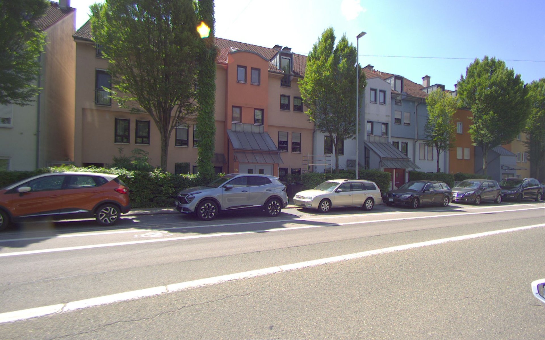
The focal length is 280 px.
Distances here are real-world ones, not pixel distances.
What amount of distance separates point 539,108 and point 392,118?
1852 cm

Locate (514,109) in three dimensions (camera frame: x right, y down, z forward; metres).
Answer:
(21.20, -5.30, 24.70)

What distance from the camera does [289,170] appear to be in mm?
21772

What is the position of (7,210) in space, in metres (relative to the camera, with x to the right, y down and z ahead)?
(-6.94, 0.96, 7.25)

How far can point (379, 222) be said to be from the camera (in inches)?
357

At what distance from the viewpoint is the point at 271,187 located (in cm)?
1121

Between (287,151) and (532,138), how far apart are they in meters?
29.7

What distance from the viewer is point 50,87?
16.6 m

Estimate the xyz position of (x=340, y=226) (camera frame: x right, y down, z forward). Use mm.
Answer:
(1954, 1542, 8266)

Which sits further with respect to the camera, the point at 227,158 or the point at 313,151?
the point at 313,151

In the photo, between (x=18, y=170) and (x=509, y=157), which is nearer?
(x=18, y=170)

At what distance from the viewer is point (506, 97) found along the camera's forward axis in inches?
964

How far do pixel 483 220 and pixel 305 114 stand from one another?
580 inches

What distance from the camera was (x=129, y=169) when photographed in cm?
1313

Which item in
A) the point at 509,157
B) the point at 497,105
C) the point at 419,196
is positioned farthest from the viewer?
the point at 509,157

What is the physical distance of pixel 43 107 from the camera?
51.4 ft

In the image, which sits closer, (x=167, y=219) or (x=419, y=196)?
(x=167, y=219)

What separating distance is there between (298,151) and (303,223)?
13.5 metres

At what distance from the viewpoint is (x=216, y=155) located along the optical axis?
62.5ft

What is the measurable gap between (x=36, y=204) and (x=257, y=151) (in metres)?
11.5

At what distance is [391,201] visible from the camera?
1564 cm

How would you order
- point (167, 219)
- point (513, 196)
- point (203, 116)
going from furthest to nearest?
1. point (513, 196)
2. point (203, 116)
3. point (167, 219)

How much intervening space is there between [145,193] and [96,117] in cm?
755
